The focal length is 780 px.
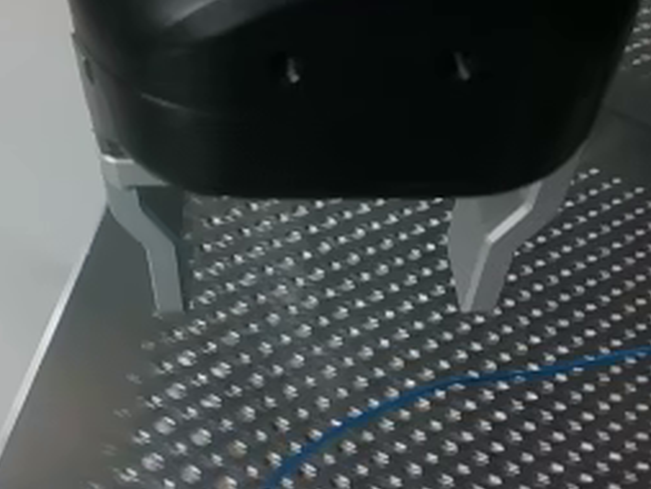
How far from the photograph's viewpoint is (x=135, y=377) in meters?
0.408

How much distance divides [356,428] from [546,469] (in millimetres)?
122

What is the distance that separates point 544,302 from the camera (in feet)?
1.749

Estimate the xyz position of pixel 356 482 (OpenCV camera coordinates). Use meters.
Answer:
(0.017, 0.129, 0.425)

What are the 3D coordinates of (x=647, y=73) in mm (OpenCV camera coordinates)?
(271, -144, 693)

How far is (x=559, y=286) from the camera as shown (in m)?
0.545

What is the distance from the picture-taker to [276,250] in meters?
0.476

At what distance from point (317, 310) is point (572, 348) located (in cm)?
17.7

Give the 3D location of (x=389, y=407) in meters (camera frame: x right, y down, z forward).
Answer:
(0.037, 0.094, 0.453)

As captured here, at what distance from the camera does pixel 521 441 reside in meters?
0.476

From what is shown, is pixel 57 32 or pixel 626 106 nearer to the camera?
pixel 57 32

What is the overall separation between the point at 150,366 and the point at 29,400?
2.53 inches

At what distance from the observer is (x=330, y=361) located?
1.489 ft

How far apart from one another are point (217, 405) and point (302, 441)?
0.050 meters

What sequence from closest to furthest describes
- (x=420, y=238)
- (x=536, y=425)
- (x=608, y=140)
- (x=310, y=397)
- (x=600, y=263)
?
(x=310, y=397), (x=536, y=425), (x=420, y=238), (x=600, y=263), (x=608, y=140)

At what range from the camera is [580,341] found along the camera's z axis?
53.0cm

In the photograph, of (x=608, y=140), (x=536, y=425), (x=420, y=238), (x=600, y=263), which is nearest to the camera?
(x=536, y=425)

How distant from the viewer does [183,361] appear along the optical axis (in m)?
0.425

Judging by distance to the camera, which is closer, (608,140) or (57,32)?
(57,32)

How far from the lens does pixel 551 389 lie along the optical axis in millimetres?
502

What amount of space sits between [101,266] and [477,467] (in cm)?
24.4

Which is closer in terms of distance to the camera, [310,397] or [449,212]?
[310,397]

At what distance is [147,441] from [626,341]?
330 millimetres
